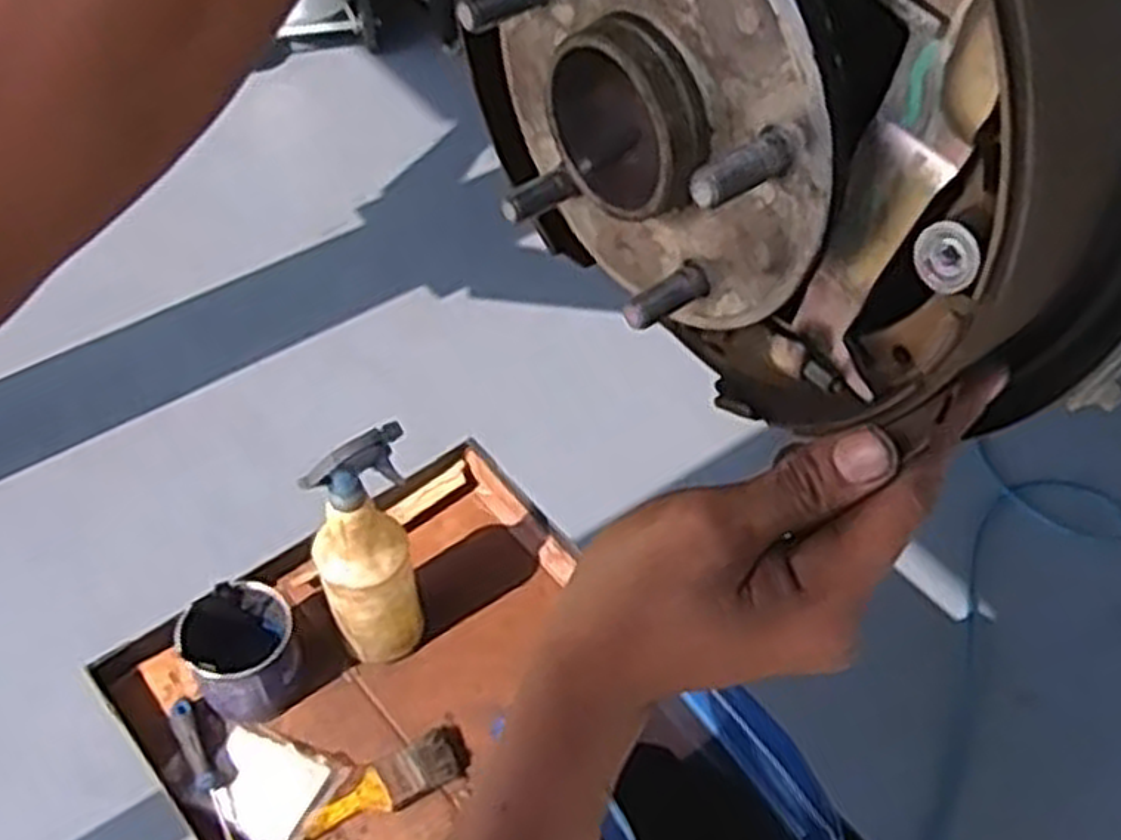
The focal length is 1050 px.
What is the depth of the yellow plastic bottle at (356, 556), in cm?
94.7
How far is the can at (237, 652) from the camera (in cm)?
100.3
